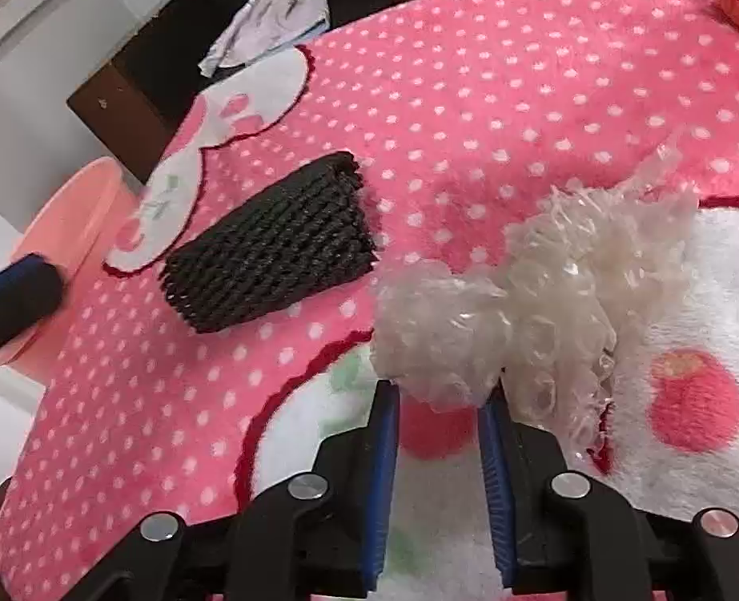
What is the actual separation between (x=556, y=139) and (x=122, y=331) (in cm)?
26.2

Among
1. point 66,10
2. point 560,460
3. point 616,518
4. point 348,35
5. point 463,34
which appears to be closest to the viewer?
point 616,518

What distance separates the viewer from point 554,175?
0.176 m

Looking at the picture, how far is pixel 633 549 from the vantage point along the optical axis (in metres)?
0.059

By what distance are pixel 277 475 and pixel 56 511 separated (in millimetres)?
170

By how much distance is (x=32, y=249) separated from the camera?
1.481 ft

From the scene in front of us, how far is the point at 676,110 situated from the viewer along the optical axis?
159 millimetres

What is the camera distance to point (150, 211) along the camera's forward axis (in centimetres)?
34.3

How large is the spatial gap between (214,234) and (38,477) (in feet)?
0.666

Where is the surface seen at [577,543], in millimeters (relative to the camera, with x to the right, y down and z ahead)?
(31, 39, 66)

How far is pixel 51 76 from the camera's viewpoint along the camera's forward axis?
114.6 centimetres

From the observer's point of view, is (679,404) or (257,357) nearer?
(679,404)

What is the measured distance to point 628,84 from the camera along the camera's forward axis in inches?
7.07

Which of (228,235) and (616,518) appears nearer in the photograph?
(616,518)

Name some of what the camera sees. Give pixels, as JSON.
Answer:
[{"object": "crumpled clear plastic wrap", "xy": [538, 292]}]

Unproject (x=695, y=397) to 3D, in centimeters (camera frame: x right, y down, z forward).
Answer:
(8.6, 2.8, 11.0)

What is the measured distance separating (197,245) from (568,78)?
0.621 ft

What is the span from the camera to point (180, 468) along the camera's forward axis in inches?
7.55
